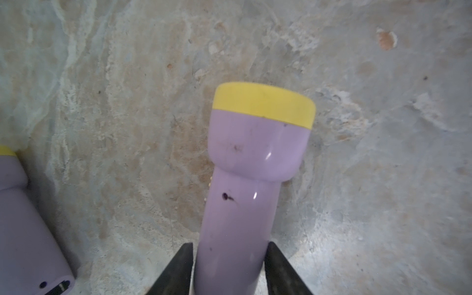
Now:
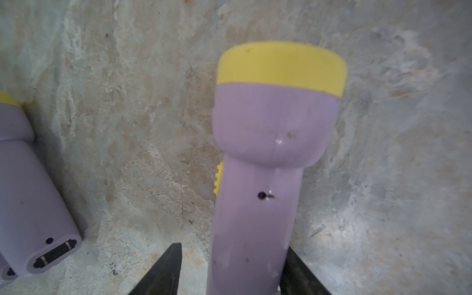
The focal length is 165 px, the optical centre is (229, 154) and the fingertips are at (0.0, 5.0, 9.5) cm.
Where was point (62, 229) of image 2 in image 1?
[55, 271]
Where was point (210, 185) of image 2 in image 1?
[196, 219]
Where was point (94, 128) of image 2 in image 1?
[87, 172]
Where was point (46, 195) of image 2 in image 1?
[40, 238]
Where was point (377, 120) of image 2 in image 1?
[328, 158]
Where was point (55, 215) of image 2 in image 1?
[49, 257]
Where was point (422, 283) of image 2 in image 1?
[382, 293]
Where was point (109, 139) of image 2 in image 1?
[102, 181]
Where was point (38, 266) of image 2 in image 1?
out of view
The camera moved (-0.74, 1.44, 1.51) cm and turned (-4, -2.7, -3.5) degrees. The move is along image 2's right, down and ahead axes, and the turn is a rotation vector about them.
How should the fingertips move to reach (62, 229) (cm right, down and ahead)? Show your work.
Match in image 1: (55, 271)
Lens distortion: small, but non-square pixels can throw off triangulation
Depth: about 12.0 cm
Right of the camera: about -12.2 cm
Down from the camera: about 5.1 cm
Offset = (right, down, depth) - fingertips = (-12.2, 5.1, 12.0) - (0.0, 5.0, 9.5) = (-12.2, 0.1, 2.5) cm
Between the fingers? no
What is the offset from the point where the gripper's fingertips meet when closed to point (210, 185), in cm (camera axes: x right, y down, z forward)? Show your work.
Match in image 1: (196, 219)
Lens distortion: small, but non-square pixels can throw off triangulation
Depth: about 10.3 cm
Right of the camera = (x - centre x) * depth / focal length = (210 - 229) * 10.3 / 165 = -1.2 cm
Down from the camera = (y - centre y) * depth / focal length = (185 - 154) * 10.3 / 165 = 1.9 cm
Offset = (right, down, depth) - fingertips = (-1.2, 1.9, 10.3) - (0.0, 5.0, 9.5) = (-1.2, -3.1, 0.8) cm
Between the fingers? no
